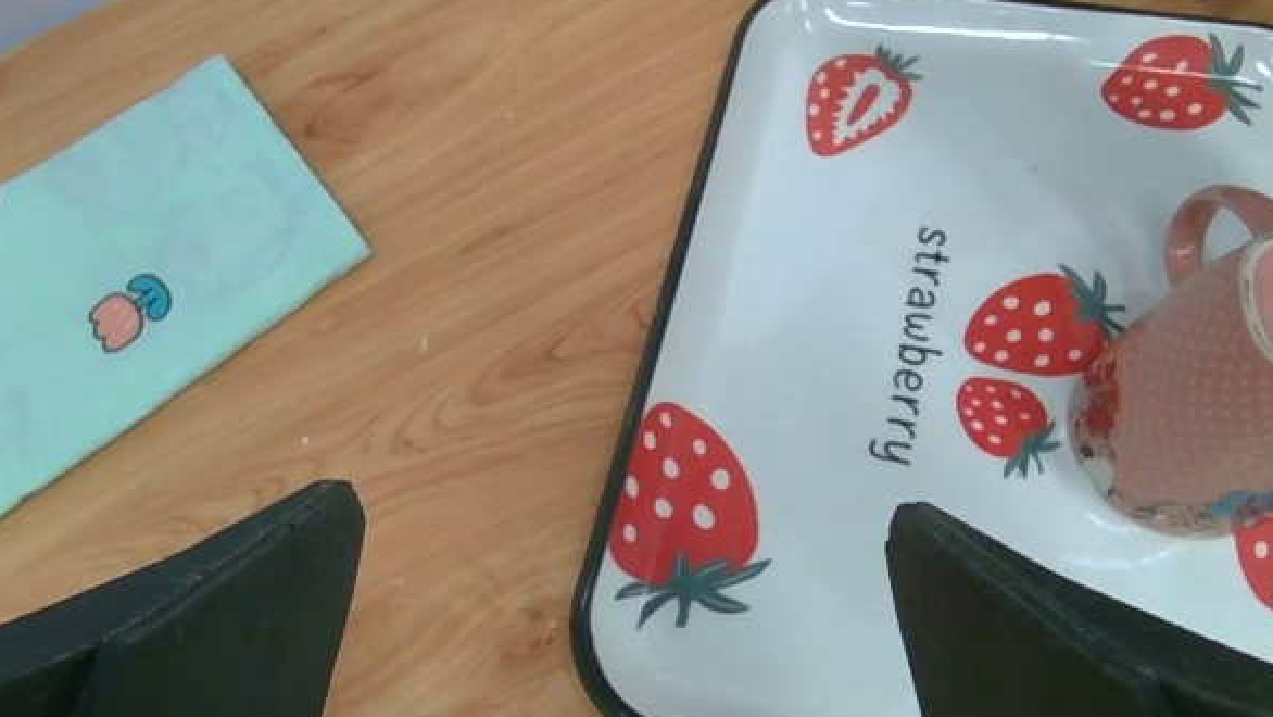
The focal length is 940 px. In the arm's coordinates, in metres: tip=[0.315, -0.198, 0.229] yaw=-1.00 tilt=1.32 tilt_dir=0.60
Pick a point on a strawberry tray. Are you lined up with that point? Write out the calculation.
Strawberry tray: pixel (772, 190)
Where the gripper would land if lowered vertically: (698, 698)
Offset right in the picture ≈ 0.036 m
Offset up in the picture ≈ 0.216 m
Picture right, in the arm's axes = (cos(yaw), sin(yaw)) = (cos(-1.00), sin(-1.00)) = (0.540, -0.841)
Picture up, in the arm's axes = (-sin(yaw), cos(yaw)) = (0.841, 0.540)
Move = offset right × picture right + offset up × picture up = 0.036 × (0.540, -0.841) + 0.216 × (0.841, 0.540) = (0.201, 0.086) m
Goal = tip + move = (0.315, -0.198) + (0.201, 0.086) = (0.516, -0.112) m
Distance to move = √(0.201² + 0.086²) = 0.219 m
Lined up (within 0.02 m)? 0.219 ≥ 0.02, so no
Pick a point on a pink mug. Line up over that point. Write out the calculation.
Pink mug: pixel (1256, 387)
Where the gripper would land if lowered vertically: (698, 698)
Offset right in the picture ≈ 0.166 m
Offset up in the picture ≈ 0.072 m
Picture right, in the arm's axes = (cos(yaw), sin(yaw)) = (cos(-1.00), sin(-1.00)) = (0.540, -0.841)
Picture up, in the arm's axes = (-sin(yaw), cos(yaw)) = (0.841, 0.540)
Move = offset right × picture right + offset up × picture up = 0.166 × (0.540, -0.841) + 0.072 × (0.841, 0.540) = (0.150, -0.101) m
Goal = tip + move = (0.315, -0.198) + (0.150, -0.101) = (0.465, -0.299) m
Distance to move = √(0.150² + (-0.101)²) = 0.181 m
Lined up before moving (within 0.02 m)? 0.181 ≥ 0.02, so no
